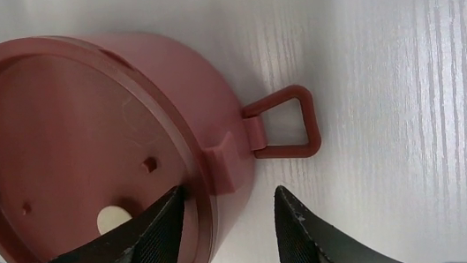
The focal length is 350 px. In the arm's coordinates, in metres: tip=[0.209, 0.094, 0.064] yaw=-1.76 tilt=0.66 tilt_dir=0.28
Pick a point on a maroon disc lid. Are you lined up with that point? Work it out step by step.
Maroon disc lid: at (70, 142)
Spot straight below the gripper: (226, 190)
Offset right in the image ≈ -0.075 m
Offset up in the image ≈ 0.015 m
Image right, in the arm's axes = (cos(yaw), sin(yaw)) = (cos(-1.76), sin(-1.76)) = (-0.188, -0.982)
Image up, in the arm's axes = (-sin(yaw), cos(yaw)) = (0.982, -0.188)
Move = offset right * image right + offset up * image up = -0.075 * (-0.188, -0.982) + 0.015 * (0.982, -0.188) = (0.029, 0.071) m
Goal = tip + move = (0.209, 0.094) + (0.029, 0.071) = (0.238, 0.165) m
Length of the move = sqrt(0.029^2 + 0.071^2) = 0.077 m
Lined up (within 0.02 m)? 0.077 >= 0.02, so no
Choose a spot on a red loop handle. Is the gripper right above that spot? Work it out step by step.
Red loop handle: at (291, 92)
Spot straight below the gripper: (226, 190)
Offset right in the image ≈ 0.017 m
Offset up in the image ≈ 0.036 m
Image right, in the arm's axes = (cos(yaw), sin(yaw)) = (cos(-1.76), sin(-1.76)) = (-0.188, -0.982)
Image up, in the arm's axes = (-sin(yaw), cos(yaw)) = (0.982, -0.188)
Move = offset right * image right + offset up * image up = 0.017 * (-0.188, -0.982) + 0.036 * (0.982, -0.188) = (0.032, -0.023) m
Goal = tip + move = (0.209, 0.094) + (0.032, -0.023) = (0.241, 0.071) m
Length of the move = sqrt(0.032^2 + (-0.023)^2) = 0.039 m
Lined up (within 0.02 m)? 0.039 >= 0.02, so no
